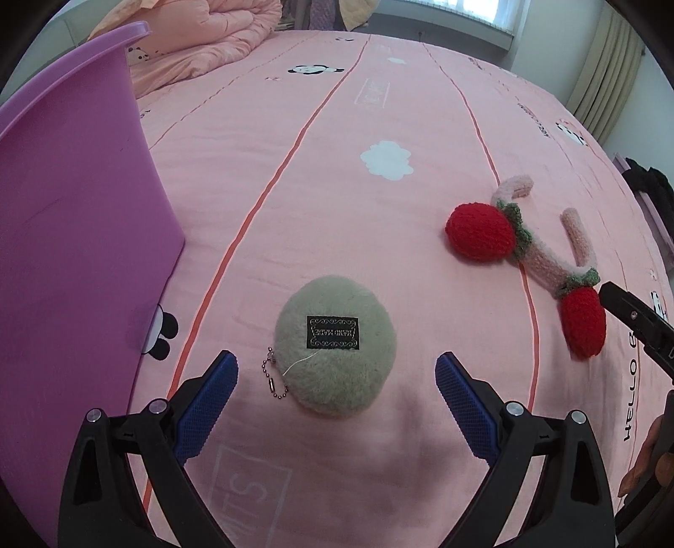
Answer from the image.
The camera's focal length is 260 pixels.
open gripper how much for the round green plush pouch?
[A] 13 cm
[B] 6 cm
[B]
Let me know the depth of the round green plush pouch.
[A] 12 cm
[B] 5 cm
[C] 8 cm
[D] 4 cm
[A]
